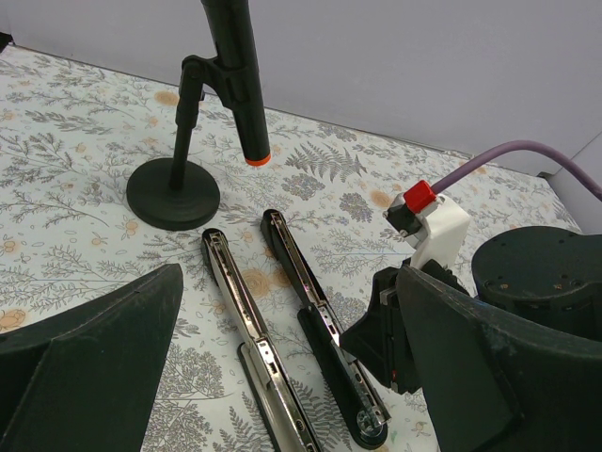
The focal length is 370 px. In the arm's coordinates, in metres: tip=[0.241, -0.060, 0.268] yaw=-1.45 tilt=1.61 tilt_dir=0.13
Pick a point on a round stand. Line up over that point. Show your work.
Round stand: at (170, 209)
Spot straight below the gripper: (194, 427)
Gap right in the picture ≈ -0.073 m
Gap up in the picture ≈ 0.226 m
Picture right, in the arm's axes = (cos(yaw), sin(yaw)) = (cos(-1.45), sin(-1.45)) = (0.121, -0.993)
Picture up, in the arm's axes = (-sin(yaw), cos(yaw)) = (0.993, 0.121)
Move = gap right · picture right + gap up · picture up = -0.073 · (0.121, -0.993) + 0.226 · (0.993, 0.121) = (0.216, 0.100) m
New position = tip + move = (0.241, -0.060) + (0.216, 0.100) = (0.457, 0.040) m
Distance to move = √(0.216² + 0.100²) = 0.238 m
Lined up before moving (within 0.02 m)? 0.238 ≥ 0.02, so no
